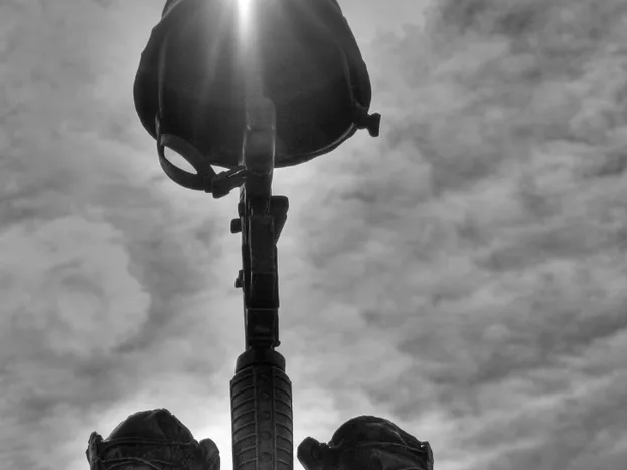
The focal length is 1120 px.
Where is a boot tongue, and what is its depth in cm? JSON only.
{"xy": [153, 428], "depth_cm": 111.0}
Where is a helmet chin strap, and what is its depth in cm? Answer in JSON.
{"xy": [197, 163], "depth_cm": 102.8}
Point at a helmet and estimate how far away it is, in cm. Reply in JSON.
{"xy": [282, 62], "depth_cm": 104.2}
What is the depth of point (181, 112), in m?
1.067
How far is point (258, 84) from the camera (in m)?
1.013
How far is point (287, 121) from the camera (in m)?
1.101
